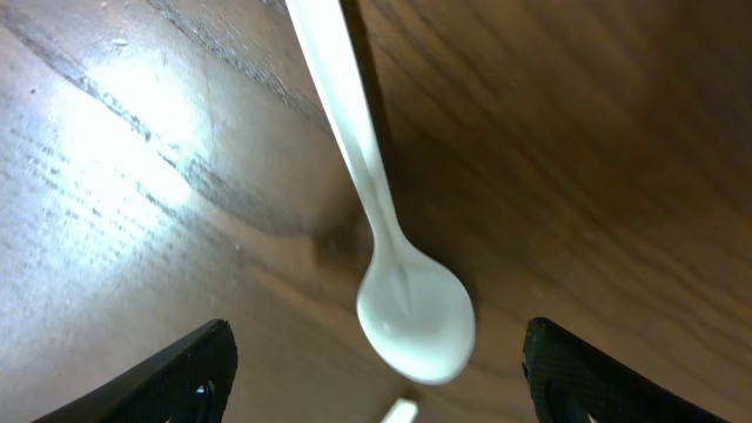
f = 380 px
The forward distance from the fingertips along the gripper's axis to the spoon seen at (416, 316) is 3cm.
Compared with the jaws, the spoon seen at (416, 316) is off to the right.
